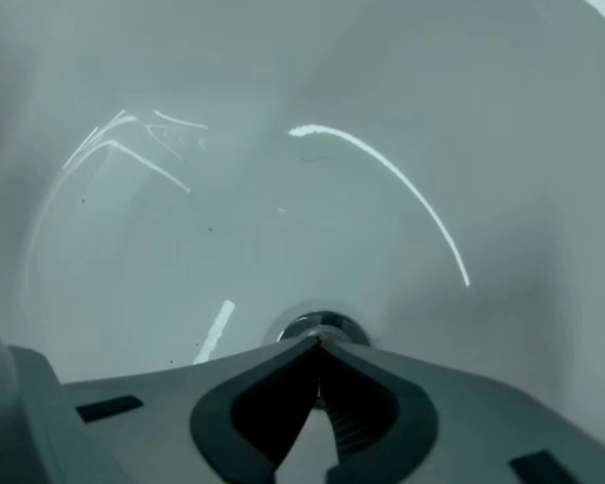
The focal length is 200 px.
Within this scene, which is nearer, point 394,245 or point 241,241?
point 394,245

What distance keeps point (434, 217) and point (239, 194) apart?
15.9cm

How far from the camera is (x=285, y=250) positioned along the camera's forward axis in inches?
6.09

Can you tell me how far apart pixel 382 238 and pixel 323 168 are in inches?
2.81

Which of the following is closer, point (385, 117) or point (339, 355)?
point (339, 355)

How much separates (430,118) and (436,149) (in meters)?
0.030

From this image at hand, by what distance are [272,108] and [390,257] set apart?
167 mm

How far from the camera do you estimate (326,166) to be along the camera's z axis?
154mm

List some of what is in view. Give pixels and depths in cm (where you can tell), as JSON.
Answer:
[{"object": "tub floor", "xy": [223, 167], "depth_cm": 17.5}, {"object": "round chrome drain stopper", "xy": [321, 328]}]

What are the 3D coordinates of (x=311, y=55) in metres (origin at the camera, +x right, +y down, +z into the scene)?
(0.006, -0.183, 0.156)

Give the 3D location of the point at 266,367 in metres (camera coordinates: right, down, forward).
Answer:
(-0.013, 0.045, 0.066)

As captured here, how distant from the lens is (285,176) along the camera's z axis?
16.0 centimetres

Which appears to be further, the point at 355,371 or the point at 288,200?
the point at 288,200

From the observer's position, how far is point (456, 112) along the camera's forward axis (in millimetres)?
128

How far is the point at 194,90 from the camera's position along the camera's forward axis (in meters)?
0.191

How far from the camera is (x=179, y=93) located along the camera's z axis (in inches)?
7.70

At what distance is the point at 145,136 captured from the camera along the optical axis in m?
0.205

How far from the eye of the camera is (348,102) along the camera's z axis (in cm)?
15.0
